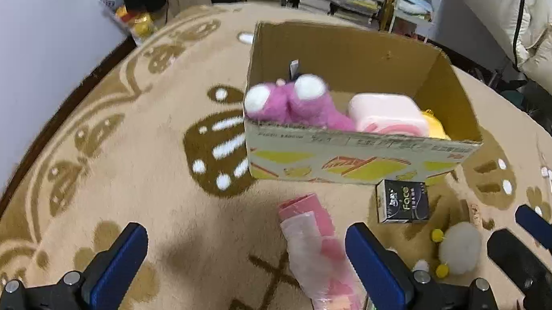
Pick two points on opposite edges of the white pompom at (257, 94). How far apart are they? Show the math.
Physical span ≈ 2.2 cm
Edge pixels: (249, 112), (262, 84)
Apparent span = √((262 − 249)² + (112 − 84)²) = 31 px
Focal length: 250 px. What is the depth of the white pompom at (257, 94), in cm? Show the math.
Depth = focal length × physical span ÷ apparent span = 250 × 2.2 ÷ 31 = 17.7 cm
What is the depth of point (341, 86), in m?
0.32
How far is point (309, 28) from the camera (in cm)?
24.4
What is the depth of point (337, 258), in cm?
20.7
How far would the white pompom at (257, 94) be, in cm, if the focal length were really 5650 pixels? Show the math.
Depth = focal length × physical span ÷ apparent span = 5650 × 2.2 ÷ 31 = 401.0 cm
